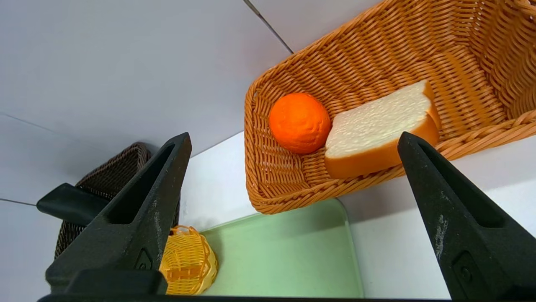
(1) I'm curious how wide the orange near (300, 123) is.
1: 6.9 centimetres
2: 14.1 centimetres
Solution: 1: 6.9 centimetres
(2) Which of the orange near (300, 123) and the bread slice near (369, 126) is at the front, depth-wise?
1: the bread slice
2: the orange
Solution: 1: the bread slice
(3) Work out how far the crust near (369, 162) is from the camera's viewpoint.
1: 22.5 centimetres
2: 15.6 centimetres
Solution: 1: 22.5 centimetres
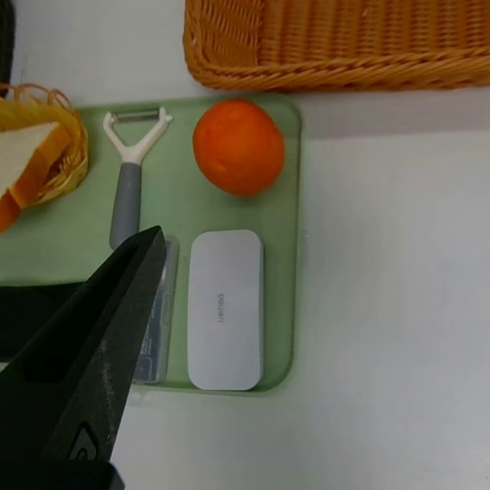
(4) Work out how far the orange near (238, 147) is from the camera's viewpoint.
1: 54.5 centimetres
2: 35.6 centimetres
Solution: 2: 35.6 centimetres
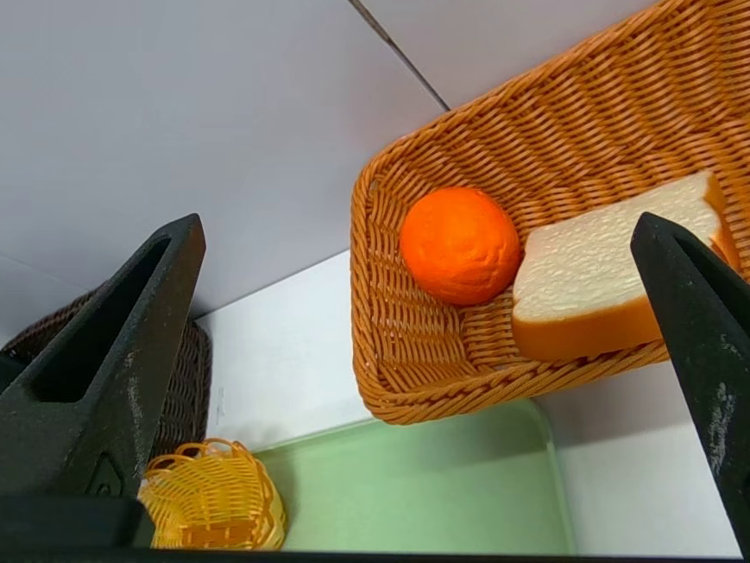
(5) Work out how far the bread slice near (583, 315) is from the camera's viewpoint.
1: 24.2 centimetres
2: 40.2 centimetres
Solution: 1: 24.2 centimetres
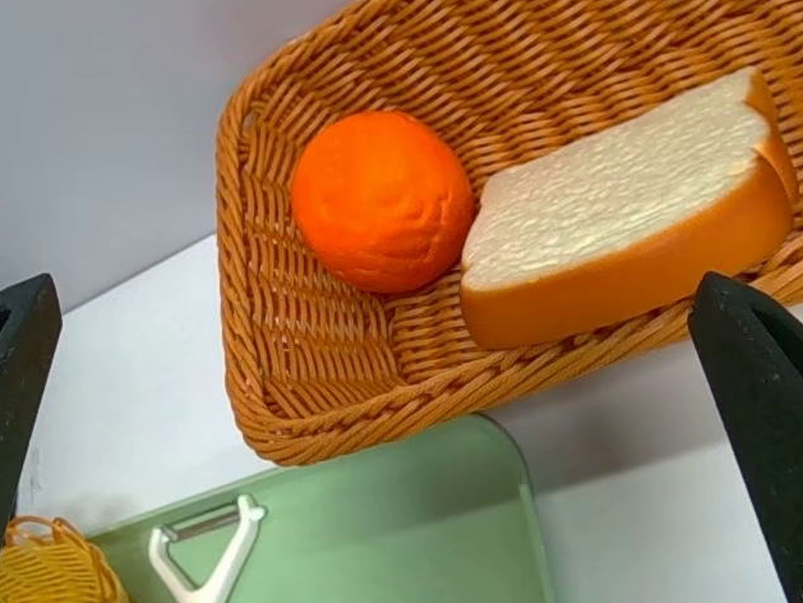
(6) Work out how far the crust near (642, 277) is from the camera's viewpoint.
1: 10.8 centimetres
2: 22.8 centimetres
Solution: 2: 22.8 centimetres
